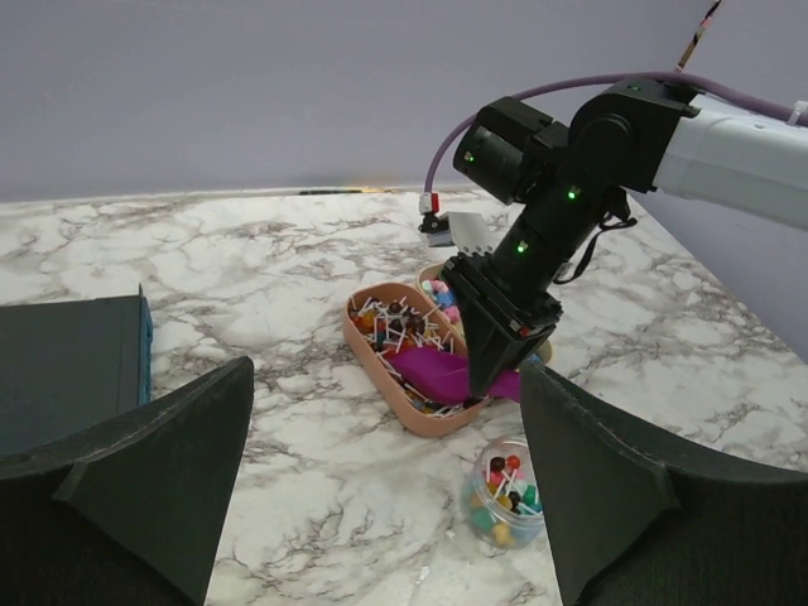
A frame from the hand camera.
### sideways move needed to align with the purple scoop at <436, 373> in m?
0.035 meters to the right

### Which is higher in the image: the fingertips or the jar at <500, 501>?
The fingertips

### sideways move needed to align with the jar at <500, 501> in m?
0.089 meters to the right

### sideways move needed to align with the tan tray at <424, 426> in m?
0.023 meters to the right

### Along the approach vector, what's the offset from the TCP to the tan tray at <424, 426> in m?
Around 0.145 meters

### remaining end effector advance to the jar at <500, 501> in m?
Around 0.070 meters

